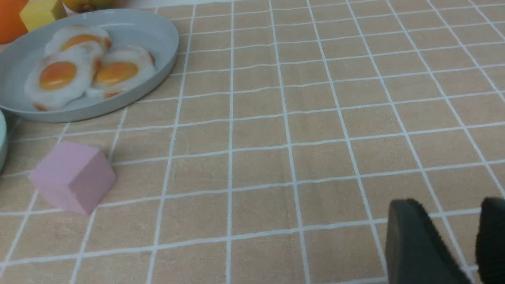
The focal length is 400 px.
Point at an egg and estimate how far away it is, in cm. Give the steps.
Location: (56, 75)
Opposite edges: (28, 96), (103, 53)
Span in the image = √((103 − 28)² + (96 − 53)²) = 86 px
Physical span ≈ 8.2 cm
Depth = focal length × physical span / span in the image = 400 × 8.2 / 86 = 38.1 cm
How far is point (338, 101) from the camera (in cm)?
36.0
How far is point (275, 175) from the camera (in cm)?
30.0
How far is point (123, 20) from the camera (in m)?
0.471
